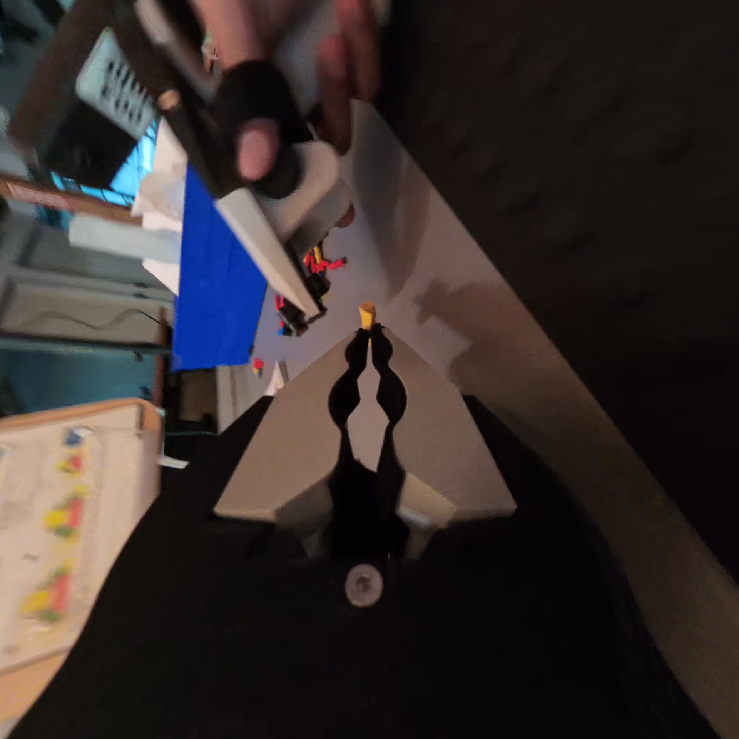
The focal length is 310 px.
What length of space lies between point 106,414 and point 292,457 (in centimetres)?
54.0

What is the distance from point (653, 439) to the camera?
0.074 m

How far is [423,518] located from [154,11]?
21.8 cm

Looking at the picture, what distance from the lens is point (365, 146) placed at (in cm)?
21.8

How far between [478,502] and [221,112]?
17.1cm

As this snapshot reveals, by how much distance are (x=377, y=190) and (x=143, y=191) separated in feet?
1.071

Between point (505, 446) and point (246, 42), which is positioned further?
point (246, 42)

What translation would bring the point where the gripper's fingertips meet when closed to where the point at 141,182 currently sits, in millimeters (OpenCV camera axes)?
(-269, -206, 213)

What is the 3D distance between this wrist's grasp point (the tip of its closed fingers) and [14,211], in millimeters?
6631

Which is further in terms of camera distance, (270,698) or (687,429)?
(687,429)

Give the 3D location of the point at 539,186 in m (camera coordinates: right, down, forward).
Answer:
(0.051, -0.055, 0.094)

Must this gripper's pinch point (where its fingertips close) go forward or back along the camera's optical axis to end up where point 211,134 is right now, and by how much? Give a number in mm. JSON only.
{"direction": "back", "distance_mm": 20}

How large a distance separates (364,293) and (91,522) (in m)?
0.458

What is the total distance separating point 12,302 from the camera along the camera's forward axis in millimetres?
3745

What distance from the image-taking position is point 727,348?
6.2 centimetres

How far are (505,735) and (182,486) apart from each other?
2.70 inches

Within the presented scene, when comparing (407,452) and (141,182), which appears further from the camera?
(141,182)

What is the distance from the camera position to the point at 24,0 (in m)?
3.936

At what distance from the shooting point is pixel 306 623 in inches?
1.79

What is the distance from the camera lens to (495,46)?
10.7 centimetres

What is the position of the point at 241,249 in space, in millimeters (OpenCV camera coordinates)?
(-153, -144, 371)

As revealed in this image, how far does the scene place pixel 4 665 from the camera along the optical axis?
316mm

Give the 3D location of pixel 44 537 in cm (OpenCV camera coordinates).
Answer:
(-39.4, 20.4, 37.6)

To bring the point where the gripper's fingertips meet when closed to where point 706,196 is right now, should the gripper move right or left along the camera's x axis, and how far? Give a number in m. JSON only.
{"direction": "right", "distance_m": 0.070}

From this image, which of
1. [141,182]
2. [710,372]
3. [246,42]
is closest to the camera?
[710,372]

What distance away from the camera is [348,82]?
152 millimetres

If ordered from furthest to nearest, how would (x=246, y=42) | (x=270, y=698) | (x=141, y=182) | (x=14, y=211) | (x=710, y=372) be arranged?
(x=14, y=211) > (x=141, y=182) > (x=246, y=42) > (x=710, y=372) > (x=270, y=698)
